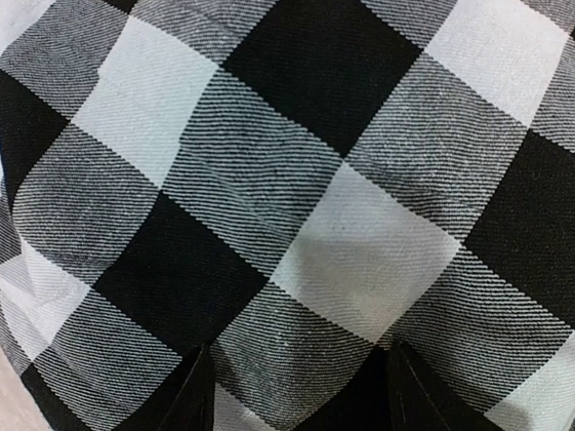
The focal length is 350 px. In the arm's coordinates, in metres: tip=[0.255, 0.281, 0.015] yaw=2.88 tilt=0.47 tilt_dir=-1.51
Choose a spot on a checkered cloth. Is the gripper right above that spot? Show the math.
Checkered cloth: at (300, 154)
Spot straight below the gripper: (301, 364)
Gap right in the picture ≈ 0.001 m
Gap up in the picture ≈ 0.060 m
Picture right, in the arm's axes = (cos(yaw), sin(yaw)) = (cos(2.88), sin(2.88)) = (-0.966, 0.259)
Picture up, in the arm's axes = (-sin(yaw), cos(yaw)) = (-0.259, -0.966)
Move = gap right × picture right + gap up × picture up = 0.001 × (-0.966, 0.259) + 0.060 × (-0.259, -0.966) = (-0.017, -0.058) m
New position = tip + move = (0.255, 0.281) + (-0.017, -0.058) = (0.238, 0.223) m
Length of the move = √((-0.017)² + (-0.058)²) = 0.060 m
Lined up (within 0.02 m)? 0.060 ≥ 0.02, so no
